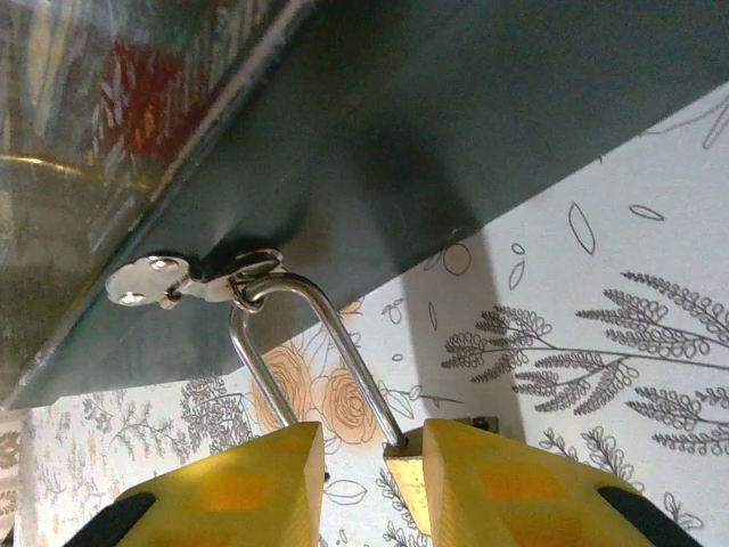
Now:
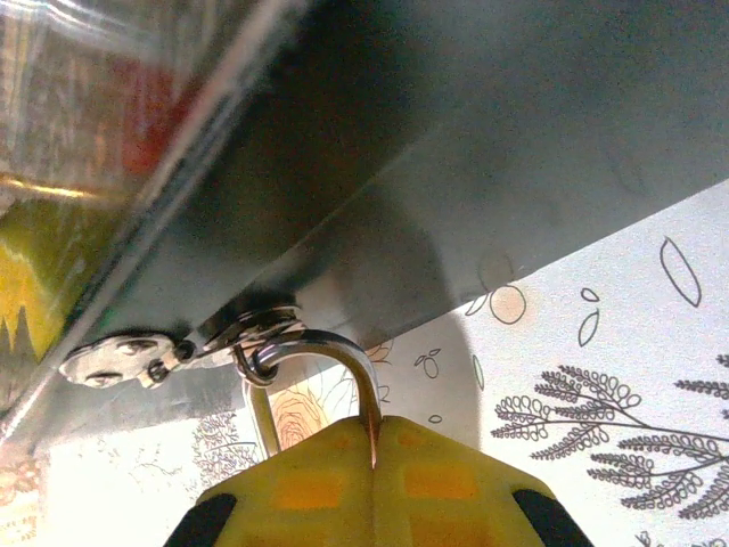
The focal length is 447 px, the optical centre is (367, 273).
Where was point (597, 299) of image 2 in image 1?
[523, 251]
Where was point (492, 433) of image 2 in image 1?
[442, 365]
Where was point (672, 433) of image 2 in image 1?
[572, 351]
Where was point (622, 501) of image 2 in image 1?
[535, 408]
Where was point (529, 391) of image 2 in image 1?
[471, 328]
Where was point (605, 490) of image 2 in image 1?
[524, 401]
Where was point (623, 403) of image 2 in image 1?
[539, 332]
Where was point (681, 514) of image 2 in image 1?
[575, 412]
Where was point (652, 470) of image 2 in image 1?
[557, 381]
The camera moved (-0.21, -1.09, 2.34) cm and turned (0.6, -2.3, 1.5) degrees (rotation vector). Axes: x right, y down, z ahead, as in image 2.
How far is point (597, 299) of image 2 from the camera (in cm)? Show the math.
Same point in image 1: (523, 251)
Lens distortion: small
Corrected for the turn = (523, 251) rotated by (-0.6, 2.3, -1.5) degrees = (543, 251)
Shift in x = 543 - 597 = -54 px
Pixels from centre = 543 - 367 = 176 px
Depth = (focal length × move right - pixels from centre × move ahead) / shift = (447 × (-0.21) - 176 × 2.34) / (-54) = (-93.87 - 411.84) / (-54) = -505.71 / (-54) = 9.4 cm
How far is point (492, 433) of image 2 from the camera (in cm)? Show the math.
Same point in image 1: (442, 365)
Lens distortion: small
Corrected for the turn = (442, 365) rotated by (-0.6, 2.3, -1.5) degrees = (463, 368)
Shift in y = 368 - 433 = -65 px
Pixels from centre = 368 - 273 = 95 px
Depth = (focal length × move down - pixels from centre × move ahead) / shift = (447 × (-1.09) - 95 × 2.34) / (-65) = (-487.23 - 222.3) / (-65) = -709.53 / (-65) = 10.9 cm
